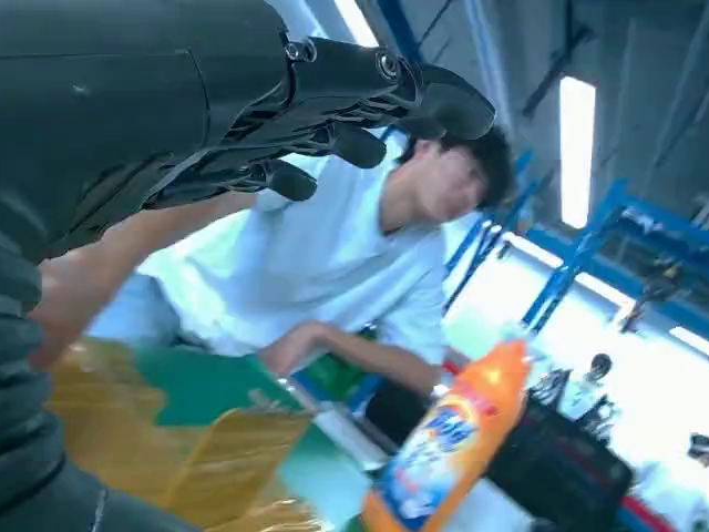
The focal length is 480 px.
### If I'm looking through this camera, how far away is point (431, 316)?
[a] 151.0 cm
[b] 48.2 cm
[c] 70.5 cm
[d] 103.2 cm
[d] 103.2 cm

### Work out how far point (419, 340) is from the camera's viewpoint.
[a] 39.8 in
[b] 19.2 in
[a] 39.8 in

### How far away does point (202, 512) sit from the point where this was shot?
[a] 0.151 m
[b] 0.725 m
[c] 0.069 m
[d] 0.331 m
[d] 0.331 m

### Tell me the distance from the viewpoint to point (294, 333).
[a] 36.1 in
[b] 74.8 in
[a] 36.1 in

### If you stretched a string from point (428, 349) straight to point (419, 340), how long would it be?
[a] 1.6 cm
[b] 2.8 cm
[b] 2.8 cm

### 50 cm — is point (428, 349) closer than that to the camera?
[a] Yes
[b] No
[b] No

